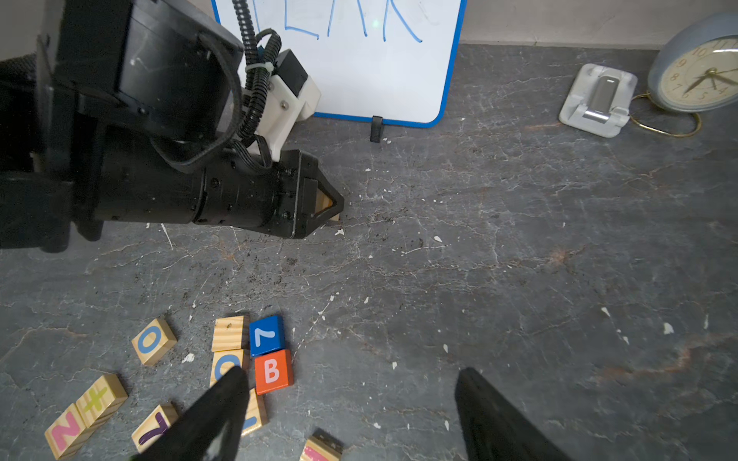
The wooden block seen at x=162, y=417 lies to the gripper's left.
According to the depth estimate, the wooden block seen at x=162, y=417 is 23.1 centimeters from the camera.
